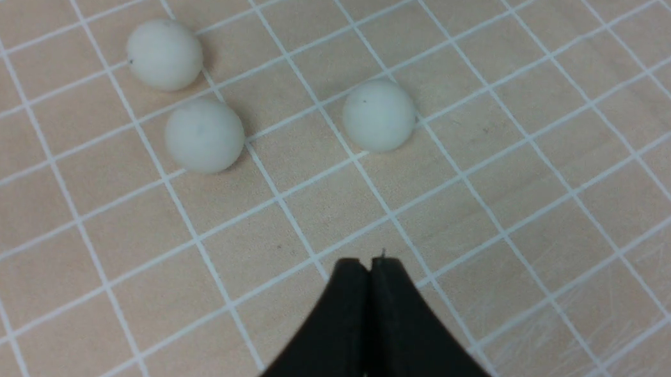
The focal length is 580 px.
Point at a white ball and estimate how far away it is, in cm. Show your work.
Location: (164, 47)
Endpoints: (165, 20), (165, 91)
Size in the image = 91 - 20 = 71 px
True size: about 3.8 cm
Distance = focal length * true size / size in the image = 580 * 3.8 / 71 = 31.0 cm
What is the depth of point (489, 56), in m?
0.357
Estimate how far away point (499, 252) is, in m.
0.307
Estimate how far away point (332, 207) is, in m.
0.311
